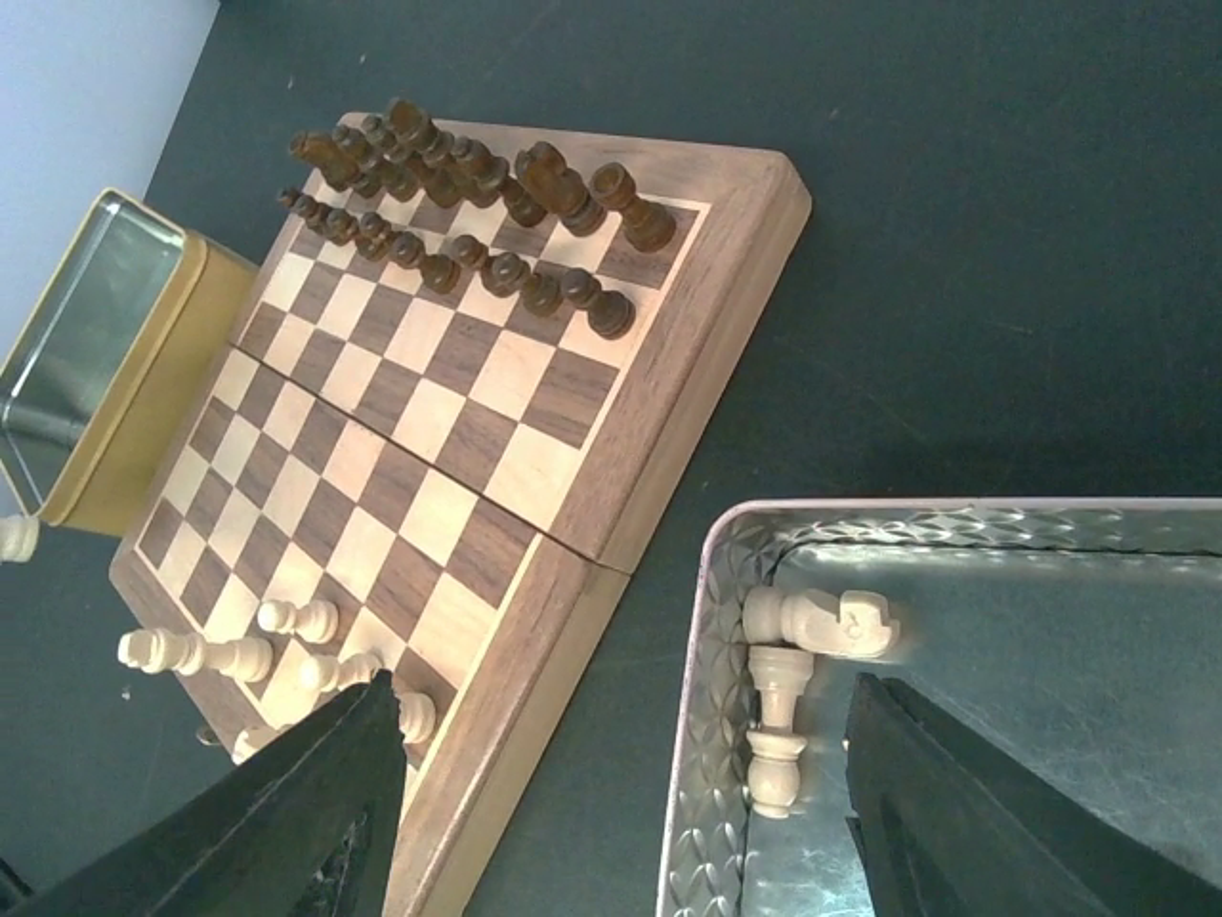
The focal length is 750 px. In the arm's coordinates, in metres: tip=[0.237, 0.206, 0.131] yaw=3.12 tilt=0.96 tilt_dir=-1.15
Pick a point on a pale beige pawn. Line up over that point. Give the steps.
Pale beige pawn: at (149, 650)
Where the gripper would land: (873, 740)
Gap right in the image ≈ -0.234 m
Gap up in the image ≈ 0.030 m
Image right, in the arm's axes = (cos(yaw), sin(yaw)) = (cos(3.12), sin(3.12)) = (-1.000, 0.022)
Image up, in the arm's axes = (-sin(yaw), cos(yaw)) = (-0.022, -1.000)
Move = gap right * image right + gap up * image up = -0.234 * (-1.000, 0.022) + 0.030 * (-0.022, -1.000) = (0.233, -0.035) m
New position = tip + move = (0.237, 0.206) + (0.233, -0.035) = (0.470, 0.171) m
Distance to move = sqrt(0.233^2 + (-0.035)^2) = 0.236 m
Lined up before the move (within 0.02 m)? 0.236 >= 0.02, so no
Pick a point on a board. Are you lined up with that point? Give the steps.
Board: at (554, 419)
Where the gripper would land: (873, 740)
Gap right in the image ≈ -0.087 m
Gap up in the image ≈ 0.103 m
Image right, in the arm's axes = (cos(yaw), sin(yaw)) = (cos(3.12), sin(3.12)) = (-1.000, 0.022)
Image up, in the arm's axes = (-sin(yaw), cos(yaw)) = (-0.022, -1.000)
Move = gap right * image right + gap up * image up = -0.087 * (-1.000, 0.022) + 0.103 * (-0.022, -1.000) = (0.085, -0.105) m
New position = tip + move = (0.237, 0.206) + (0.085, -0.105) = (0.322, 0.101) m
Distance to move = sqrt(0.085^2 + (-0.105)^2) = 0.135 m
Lined up (within 0.02 m)? 0.135 >= 0.02, so no
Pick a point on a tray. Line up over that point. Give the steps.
Tray: at (1062, 621)
Where the gripper would land: (873, 740)
Gap right in the image ≈ 0.048 m
Gap up in the image ≈ 0.025 m
Image right, in the arm's axes = (cos(yaw), sin(yaw)) = (cos(3.12), sin(3.12)) = (-1.000, 0.022)
Image up, in the arm's axes = (-sin(yaw), cos(yaw)) = (-0.022, -1.000)
Move = gap right * image right + gap up * image up = 0.048 * (-1.000, 0.022) + 0.025 * (-0.022, -1.000) = (-0.049, -0.024) m
New position = tip + move = (0.237, 0.206) + (-0.049, -0.024) = (0.188, 0.182) m
Distance to move = sqrt((-0.049)^2 + (-0.024)^2) = 0.055 m
Lined up before the move (within 0.02 m)? 0.055 >= 0.02, so no
